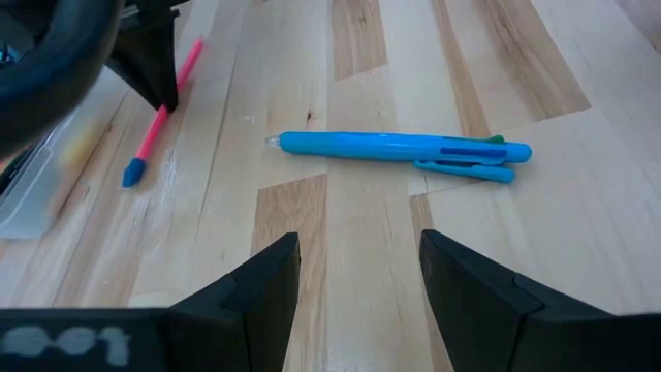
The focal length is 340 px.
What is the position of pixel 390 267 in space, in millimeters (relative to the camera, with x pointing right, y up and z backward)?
(26, -35, -150)

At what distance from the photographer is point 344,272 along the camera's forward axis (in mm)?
158

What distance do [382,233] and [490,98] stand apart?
0.298ft

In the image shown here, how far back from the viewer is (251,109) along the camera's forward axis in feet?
0.825

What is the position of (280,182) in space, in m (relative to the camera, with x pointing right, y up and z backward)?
(-0.032, 0.004, -0.202)

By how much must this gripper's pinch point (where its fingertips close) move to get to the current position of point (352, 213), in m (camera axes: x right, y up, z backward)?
(0.000, 0.007, -0.062)

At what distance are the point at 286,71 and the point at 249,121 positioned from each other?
0.050 meters

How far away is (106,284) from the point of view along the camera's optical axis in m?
0.219

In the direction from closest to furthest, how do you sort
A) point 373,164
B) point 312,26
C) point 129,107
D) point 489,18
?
point 373,164 → point 489,18 → point 312,26 → point 129,107

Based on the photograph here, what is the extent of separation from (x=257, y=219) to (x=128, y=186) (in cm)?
13.7

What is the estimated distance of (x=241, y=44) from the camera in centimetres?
30.8

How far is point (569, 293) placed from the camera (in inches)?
4.71

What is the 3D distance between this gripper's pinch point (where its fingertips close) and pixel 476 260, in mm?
37

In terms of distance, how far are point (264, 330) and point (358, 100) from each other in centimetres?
16.8

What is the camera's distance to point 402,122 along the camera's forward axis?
18.8 centimetres

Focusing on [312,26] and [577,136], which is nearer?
[577,136]

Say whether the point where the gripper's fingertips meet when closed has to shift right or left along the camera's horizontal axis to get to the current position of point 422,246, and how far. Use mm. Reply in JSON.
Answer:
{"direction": "right", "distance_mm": 18}

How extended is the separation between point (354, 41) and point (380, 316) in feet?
0.624

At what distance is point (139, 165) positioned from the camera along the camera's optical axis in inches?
10.52

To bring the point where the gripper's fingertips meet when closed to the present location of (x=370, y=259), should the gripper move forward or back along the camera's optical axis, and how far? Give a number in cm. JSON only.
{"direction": "forward", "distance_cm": 4.6}

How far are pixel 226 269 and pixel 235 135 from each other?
101 mm

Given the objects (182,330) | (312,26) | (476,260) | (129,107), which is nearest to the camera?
(182,330)

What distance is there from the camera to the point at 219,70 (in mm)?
300

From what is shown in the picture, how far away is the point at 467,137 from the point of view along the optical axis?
0.167m

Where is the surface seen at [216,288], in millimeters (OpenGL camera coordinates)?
(-24, -20, -68)

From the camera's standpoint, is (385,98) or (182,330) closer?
(182,330)

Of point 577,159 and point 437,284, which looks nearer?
point 437,284
